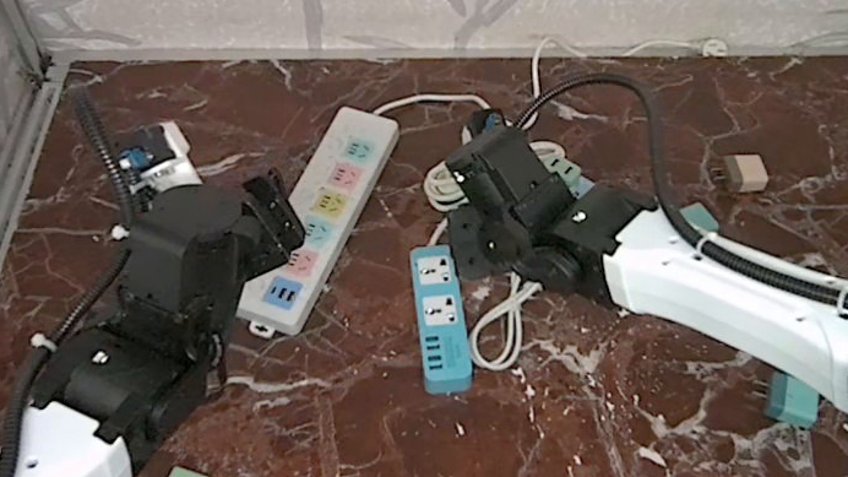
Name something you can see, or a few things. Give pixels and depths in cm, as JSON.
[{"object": "pink adapter", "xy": [748, 174], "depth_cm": 109.1}]
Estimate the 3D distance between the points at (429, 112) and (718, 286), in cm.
66.1
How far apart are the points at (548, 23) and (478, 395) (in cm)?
54.9
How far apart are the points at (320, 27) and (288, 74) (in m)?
0.082
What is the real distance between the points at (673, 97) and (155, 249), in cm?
83.8
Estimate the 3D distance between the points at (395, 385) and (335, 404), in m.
0.065
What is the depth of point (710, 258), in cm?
57.7
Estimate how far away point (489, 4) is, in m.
1.238
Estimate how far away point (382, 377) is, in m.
0.951
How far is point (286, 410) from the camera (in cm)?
92.6
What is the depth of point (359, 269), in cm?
103.9
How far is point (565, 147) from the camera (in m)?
1.136
